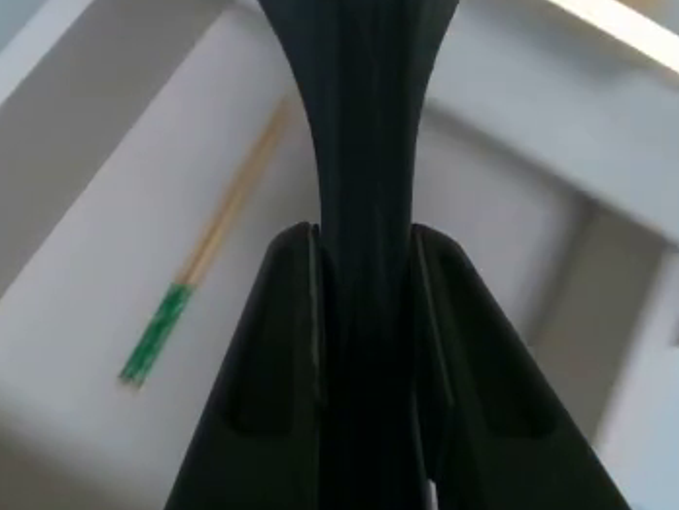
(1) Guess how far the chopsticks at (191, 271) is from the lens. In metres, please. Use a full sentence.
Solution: The range from the camera to the chopsticks at (191, 271) is 0.439 m.
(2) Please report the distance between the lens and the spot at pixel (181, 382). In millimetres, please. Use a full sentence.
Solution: Measured from the camera, the spot at pixel (181, 382) is 420 mm away.
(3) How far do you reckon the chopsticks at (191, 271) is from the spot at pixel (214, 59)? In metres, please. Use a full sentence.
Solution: A straight line from the chopsticks at (191, 271) to the spot at pixel (214, 59) would be 0.165 m long.
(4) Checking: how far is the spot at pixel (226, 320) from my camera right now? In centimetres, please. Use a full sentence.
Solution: Along the camera's viewing axis, the spot at pixel (226, 320) is 43.7 cm out.
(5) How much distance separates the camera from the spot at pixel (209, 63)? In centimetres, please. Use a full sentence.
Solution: In this image, the depth of the spot at pixel (209, 63) is roughly 48.0 cm.
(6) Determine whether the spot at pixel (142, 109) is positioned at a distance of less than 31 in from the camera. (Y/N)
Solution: Y
